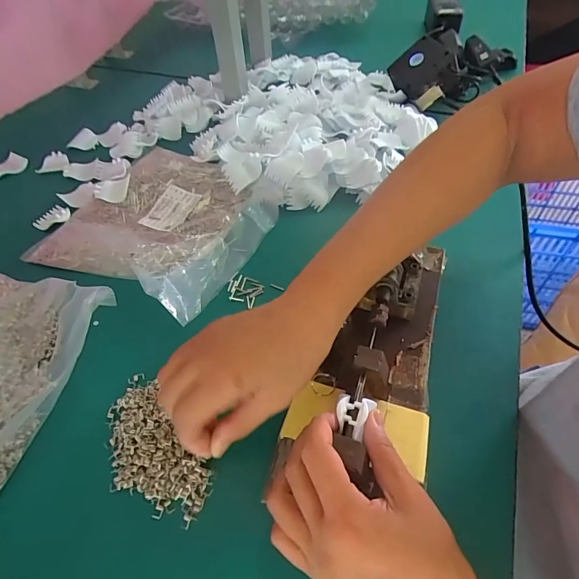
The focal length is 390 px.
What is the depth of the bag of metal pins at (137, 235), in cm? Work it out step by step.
Endpoints: (21, 259), (277, 207)
True size ≈ 30.5 cm
Apparent size = √((277 - 21)² + (259 - 207)²) = 261 px
Distance from the camera = focal length · true size / apparent size = 390 · 30.5 / 261 = 45.6 cm
